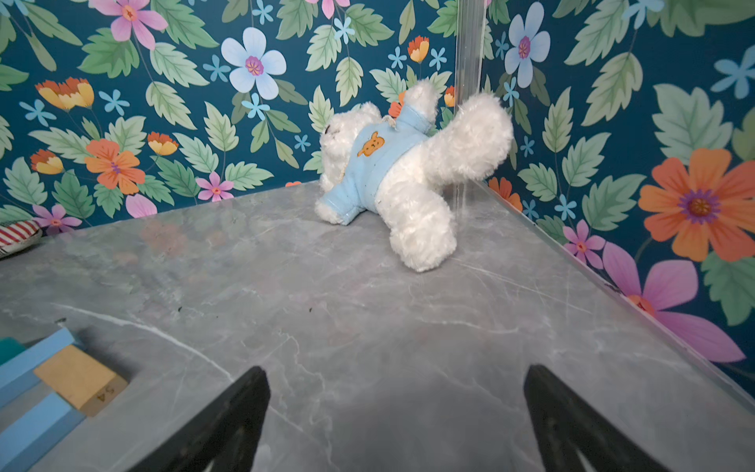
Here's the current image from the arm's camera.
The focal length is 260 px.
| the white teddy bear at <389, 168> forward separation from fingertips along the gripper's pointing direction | 0.253m |
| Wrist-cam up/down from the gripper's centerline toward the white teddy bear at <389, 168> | Up |
